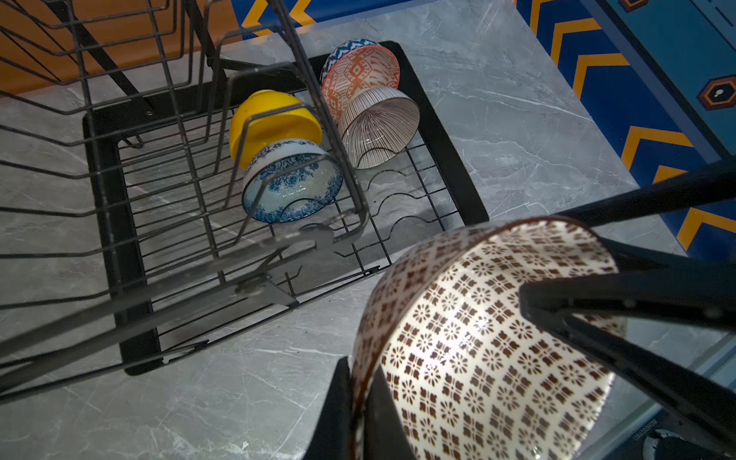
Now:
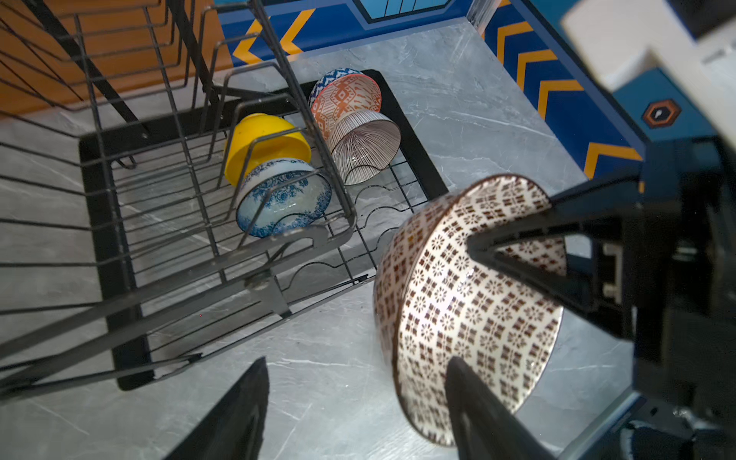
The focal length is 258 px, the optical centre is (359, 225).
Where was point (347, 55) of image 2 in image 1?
[364, 26]
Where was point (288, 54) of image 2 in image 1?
[299, 25]
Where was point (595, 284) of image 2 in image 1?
moved
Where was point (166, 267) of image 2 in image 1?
[174, 250]
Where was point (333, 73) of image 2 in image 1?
[347, 45]
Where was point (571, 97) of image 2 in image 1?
[613, 73]
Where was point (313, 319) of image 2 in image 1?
[322, 309]
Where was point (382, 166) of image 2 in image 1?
[398, 150]
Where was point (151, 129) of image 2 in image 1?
[156, 106]
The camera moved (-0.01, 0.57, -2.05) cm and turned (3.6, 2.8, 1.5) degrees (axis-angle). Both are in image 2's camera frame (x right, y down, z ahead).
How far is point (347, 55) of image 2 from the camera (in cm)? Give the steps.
Same point in image 1: (364, 26)
Lens distortion: small, but non-square pixels can throw off triangulation
Depth by eye ≈ 51.2 cm
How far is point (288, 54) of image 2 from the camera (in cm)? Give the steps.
Same point in image 1: (299, 25)
Lens distortion: small, but non-square pixels can throw off triangulation
Depth by eye ≈ 51.3 cm
